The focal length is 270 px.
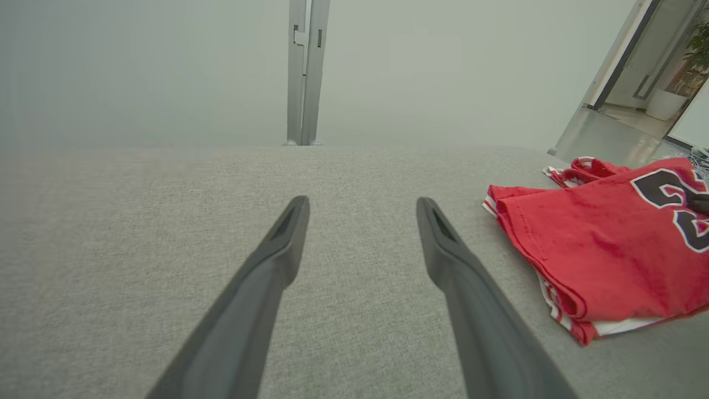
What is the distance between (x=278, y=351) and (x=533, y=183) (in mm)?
422

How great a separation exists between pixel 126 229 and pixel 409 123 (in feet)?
2.327

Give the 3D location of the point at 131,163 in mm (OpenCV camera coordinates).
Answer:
(-251, -30, 296)

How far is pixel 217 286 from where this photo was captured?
0.604 feet

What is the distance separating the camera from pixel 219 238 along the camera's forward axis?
8.62 inches

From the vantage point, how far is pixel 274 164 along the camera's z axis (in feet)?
1.114

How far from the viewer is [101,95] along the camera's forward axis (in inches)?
20.42

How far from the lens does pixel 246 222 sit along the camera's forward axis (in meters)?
0.238

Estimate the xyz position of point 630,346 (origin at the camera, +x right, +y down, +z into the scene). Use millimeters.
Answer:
(224, 128, 203)

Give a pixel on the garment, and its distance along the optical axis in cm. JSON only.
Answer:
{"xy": [598, 243], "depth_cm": 24.9}

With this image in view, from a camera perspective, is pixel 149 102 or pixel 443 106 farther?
pixel 443 106

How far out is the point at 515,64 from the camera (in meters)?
0.788

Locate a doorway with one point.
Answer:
(664,72)

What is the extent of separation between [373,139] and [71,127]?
690 millimetres

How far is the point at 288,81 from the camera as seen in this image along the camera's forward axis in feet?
2.041

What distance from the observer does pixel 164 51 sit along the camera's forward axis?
515 millimetres

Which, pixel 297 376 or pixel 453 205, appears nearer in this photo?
pixel 297 376

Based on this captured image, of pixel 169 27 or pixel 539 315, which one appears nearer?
pixel 539 315

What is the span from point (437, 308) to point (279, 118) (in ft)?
1.923
